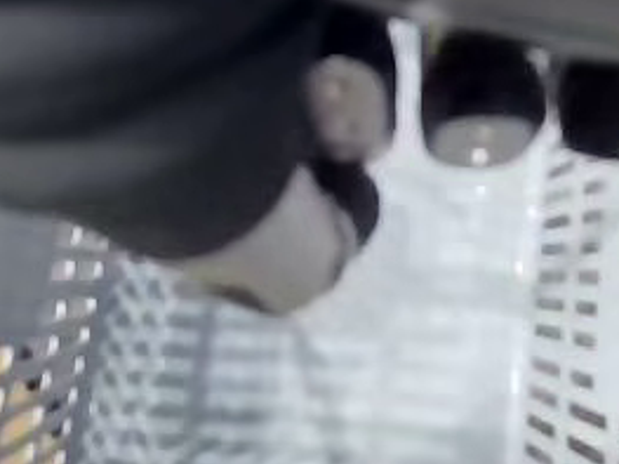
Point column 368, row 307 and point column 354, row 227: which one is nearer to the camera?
point column 354, row 227
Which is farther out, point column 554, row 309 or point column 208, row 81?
point column 554, row 309
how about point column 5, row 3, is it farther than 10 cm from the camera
No.
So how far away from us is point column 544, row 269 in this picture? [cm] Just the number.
34.3
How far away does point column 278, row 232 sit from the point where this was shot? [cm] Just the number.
8.8
